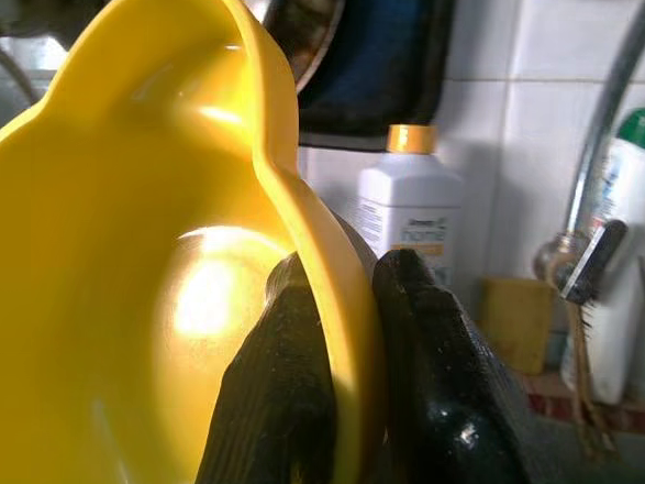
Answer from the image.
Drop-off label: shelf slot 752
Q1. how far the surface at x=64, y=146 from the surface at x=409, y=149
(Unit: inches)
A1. The distance is about 11.7 inches.

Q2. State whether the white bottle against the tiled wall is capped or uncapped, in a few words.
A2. Capped

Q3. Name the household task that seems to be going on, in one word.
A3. Dishwashing

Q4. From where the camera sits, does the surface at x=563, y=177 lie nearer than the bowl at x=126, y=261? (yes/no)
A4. no

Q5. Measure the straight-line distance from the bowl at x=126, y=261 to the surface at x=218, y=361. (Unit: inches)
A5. Around 2.0 inches, point to point.

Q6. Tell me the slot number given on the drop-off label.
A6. The drop-off label gives slot 752.

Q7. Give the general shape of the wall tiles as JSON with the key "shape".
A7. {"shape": "rectangular"}

